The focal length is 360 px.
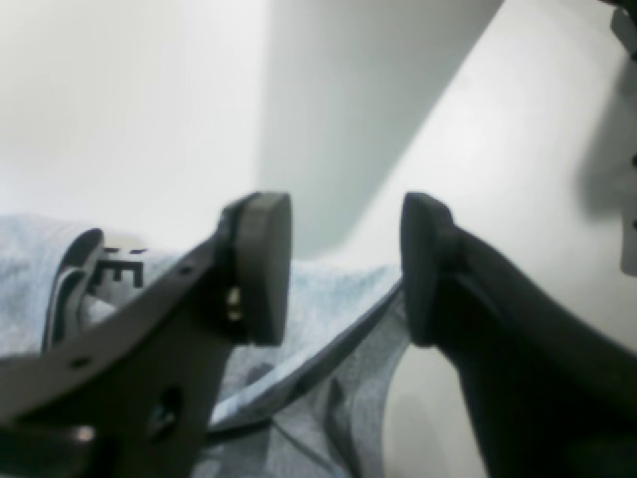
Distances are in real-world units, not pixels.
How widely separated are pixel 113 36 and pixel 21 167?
0.417ft

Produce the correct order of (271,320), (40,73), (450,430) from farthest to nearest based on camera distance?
(40,73) → (450,430) → (271,320)

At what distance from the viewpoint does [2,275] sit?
223mm

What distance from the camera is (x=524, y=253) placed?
0.218 m

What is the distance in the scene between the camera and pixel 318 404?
212 mm

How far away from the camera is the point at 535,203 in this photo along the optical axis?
8.75 inches

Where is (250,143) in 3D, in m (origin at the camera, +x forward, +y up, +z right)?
(0.264, 0.068, -0.048)

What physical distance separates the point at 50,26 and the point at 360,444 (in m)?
0.404

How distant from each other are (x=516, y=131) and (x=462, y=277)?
0.203 meters

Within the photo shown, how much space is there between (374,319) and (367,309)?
19 millimetres

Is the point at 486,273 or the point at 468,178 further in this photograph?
the point at 468,178

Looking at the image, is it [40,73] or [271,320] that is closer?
[271,320]

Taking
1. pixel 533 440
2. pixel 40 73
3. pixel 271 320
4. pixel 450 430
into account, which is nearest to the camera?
pixel 533 440

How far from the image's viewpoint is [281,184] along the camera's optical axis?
0.254 metres

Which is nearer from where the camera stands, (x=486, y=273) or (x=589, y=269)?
(x=486, y=273)

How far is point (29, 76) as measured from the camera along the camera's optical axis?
1.022ft

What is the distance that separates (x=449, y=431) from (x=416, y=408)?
2.2cm

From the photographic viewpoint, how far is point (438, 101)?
24.6 cm

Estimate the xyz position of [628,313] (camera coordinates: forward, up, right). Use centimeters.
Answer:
(20.1, -4.4, 18.2)

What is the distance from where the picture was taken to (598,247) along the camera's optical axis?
8.30 inches

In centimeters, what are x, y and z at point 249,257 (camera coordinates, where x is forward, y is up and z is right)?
(8.7, -0.4, -1.6)

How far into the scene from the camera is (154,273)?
237 mm

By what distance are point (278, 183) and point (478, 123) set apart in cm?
14.2
